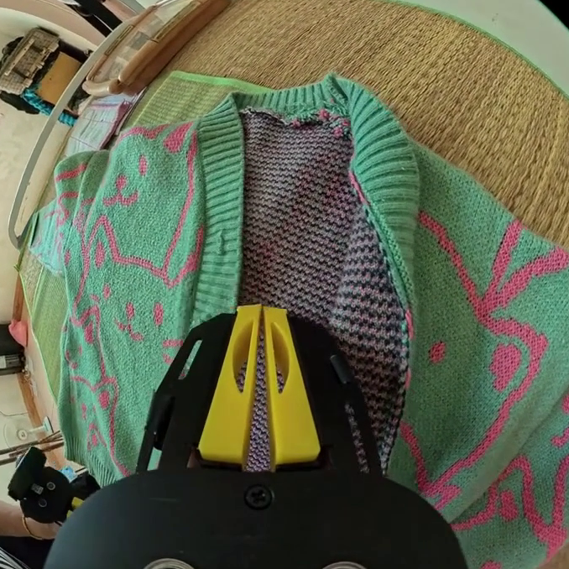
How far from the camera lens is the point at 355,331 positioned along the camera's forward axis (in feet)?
0.46

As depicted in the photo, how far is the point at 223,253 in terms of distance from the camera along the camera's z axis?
18.9 cm

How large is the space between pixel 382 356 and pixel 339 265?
70 millimetres

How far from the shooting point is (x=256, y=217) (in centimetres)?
19.6

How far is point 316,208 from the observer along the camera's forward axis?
0.18 m

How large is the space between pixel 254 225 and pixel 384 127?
12.6 cm

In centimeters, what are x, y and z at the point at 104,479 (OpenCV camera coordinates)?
(-29.8, 32.0, 22.7)

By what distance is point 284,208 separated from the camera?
0.620 feet

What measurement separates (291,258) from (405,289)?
91 mm

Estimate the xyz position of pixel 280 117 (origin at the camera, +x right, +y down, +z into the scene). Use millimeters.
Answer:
(0, -153, 189)

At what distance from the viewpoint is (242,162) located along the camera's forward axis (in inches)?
7.74

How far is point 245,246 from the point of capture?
19.5 cm

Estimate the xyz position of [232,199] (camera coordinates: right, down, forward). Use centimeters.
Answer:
(-4.4, -7.4, 19.3)

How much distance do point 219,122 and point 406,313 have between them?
0.774 ft

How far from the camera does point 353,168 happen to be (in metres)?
0.15

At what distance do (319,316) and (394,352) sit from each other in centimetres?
6.1

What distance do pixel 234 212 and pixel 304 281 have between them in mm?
82

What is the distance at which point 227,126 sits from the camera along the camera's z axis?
203 millimetres
